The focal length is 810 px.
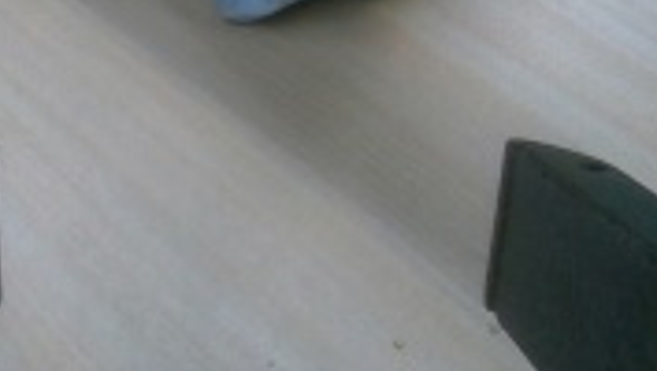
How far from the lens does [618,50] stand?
0.210m

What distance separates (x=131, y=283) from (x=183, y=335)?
14mm

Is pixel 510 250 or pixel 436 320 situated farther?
pixel 436 320

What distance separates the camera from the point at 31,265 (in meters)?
0.152

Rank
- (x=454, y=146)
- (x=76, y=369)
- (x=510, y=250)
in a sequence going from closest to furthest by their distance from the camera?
(x=510, y=250)
(x=76, y=369)
(x=454, y=146)

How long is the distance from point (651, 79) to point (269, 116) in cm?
9.2

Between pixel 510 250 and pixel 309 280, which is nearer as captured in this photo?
pixel 510 250

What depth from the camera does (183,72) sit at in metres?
0.183

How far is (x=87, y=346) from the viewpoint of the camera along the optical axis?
0.478ft

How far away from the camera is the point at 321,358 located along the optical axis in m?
0.154

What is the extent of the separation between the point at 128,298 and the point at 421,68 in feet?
0.292

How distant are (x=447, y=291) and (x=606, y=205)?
0.082 m

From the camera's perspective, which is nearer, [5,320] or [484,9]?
[5,320]

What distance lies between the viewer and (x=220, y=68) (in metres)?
0.186

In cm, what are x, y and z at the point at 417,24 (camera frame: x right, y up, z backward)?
(2.1, 4.0, -20.4)

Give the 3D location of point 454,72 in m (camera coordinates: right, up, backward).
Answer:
(0.028, 0.027, -0.197)

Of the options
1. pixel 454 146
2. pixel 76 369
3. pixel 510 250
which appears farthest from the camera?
pixel 454 146

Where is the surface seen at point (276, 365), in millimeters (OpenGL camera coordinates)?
(-10, -33, -151)

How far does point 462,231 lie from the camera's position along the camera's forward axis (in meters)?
0.174

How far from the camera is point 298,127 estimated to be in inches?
7.11

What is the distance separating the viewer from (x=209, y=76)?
0.605ft

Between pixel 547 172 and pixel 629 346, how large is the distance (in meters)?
0.021

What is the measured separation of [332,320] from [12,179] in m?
0.071
